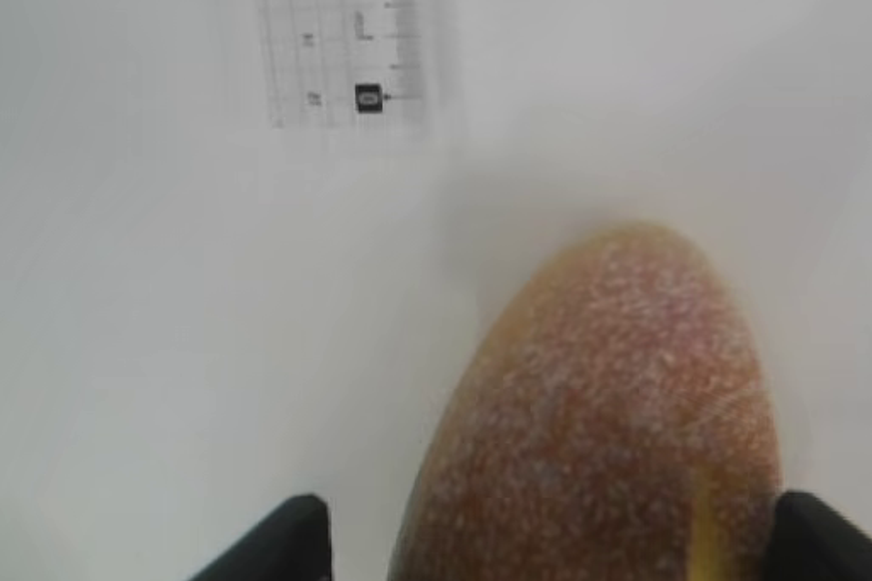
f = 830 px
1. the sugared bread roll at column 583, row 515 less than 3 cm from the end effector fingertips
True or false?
true
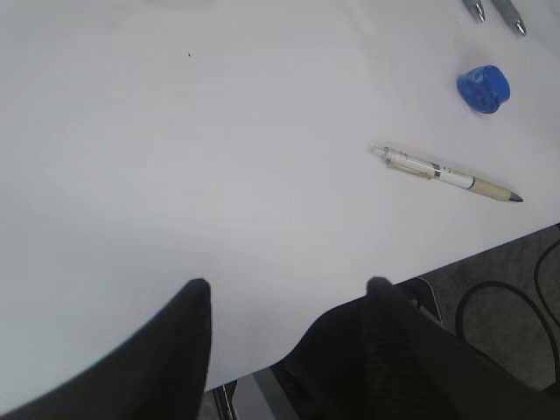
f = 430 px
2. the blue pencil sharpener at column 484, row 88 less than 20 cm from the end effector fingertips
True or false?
false
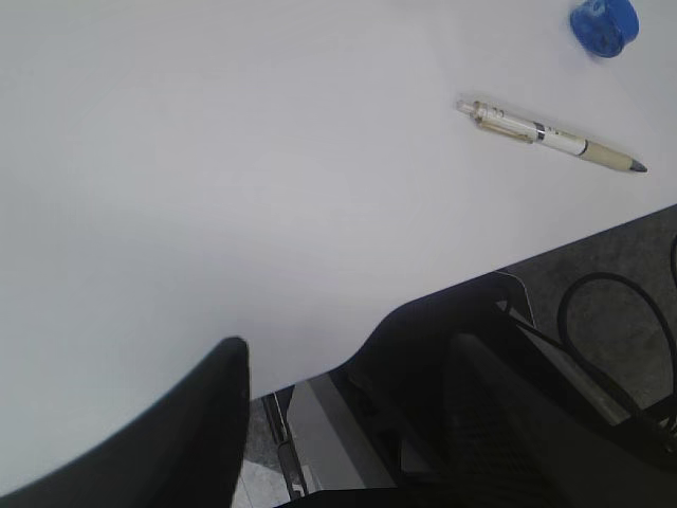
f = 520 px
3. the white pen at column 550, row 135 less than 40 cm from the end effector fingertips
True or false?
true
